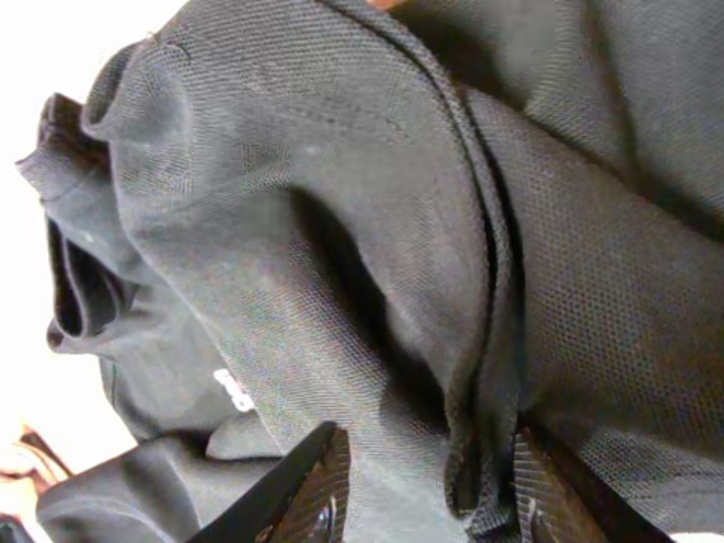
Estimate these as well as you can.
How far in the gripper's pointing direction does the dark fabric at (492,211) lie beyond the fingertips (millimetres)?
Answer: Roughly 12 millimetres.
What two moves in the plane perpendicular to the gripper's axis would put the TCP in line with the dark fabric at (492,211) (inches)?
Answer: Go 0.4 inches right and 1.7 inches up.
